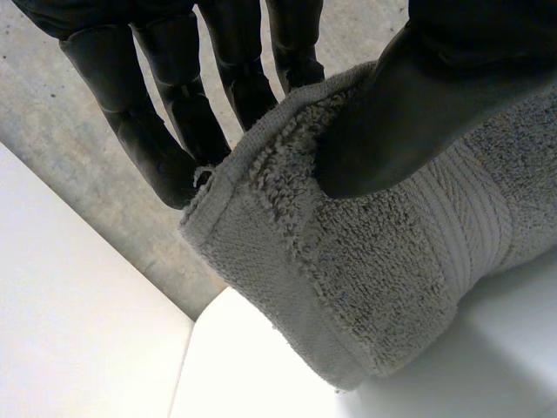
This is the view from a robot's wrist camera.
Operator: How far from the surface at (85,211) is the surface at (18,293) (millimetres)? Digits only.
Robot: 260
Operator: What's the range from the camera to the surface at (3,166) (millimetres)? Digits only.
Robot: 551
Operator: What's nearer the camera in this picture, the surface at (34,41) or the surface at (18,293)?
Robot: surface at (18,293)
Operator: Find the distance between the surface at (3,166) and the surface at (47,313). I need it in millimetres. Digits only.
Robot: 294
